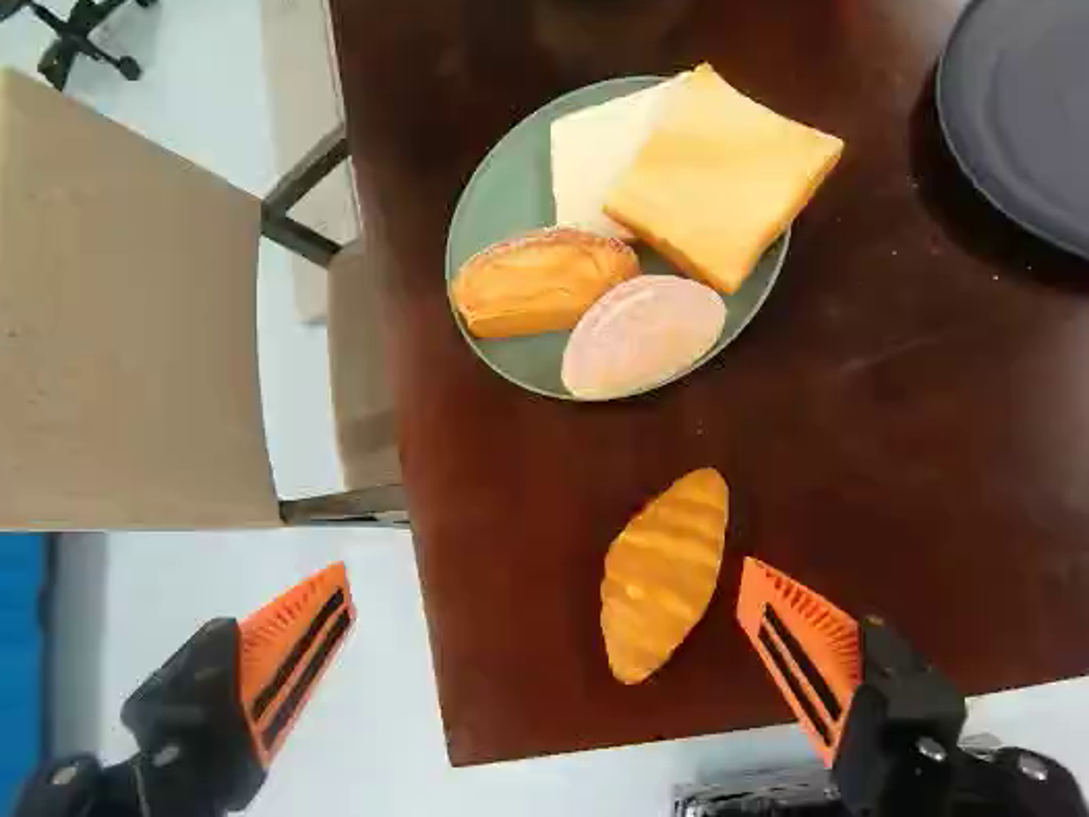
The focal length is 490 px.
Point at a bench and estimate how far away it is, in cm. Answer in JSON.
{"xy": [878, 474], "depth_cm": 30.3}
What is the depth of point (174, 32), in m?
1.881
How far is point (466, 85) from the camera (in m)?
0.446
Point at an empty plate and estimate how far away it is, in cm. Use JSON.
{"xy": [1085, 112], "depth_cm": 28.9}
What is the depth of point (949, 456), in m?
0.293
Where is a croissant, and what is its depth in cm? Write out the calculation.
Pixel: (665, 578)
Edge pixels: (643, 680), (677, 478)
Size in pixels = √((677 − 643)² + (680 − 478)²) = 205 px
True size ≈ 12.8 cm
Distance from the camera = focal length × true size ÷ size in pixels = 490 × 12.8 ÷ 205 = 30.6 cm
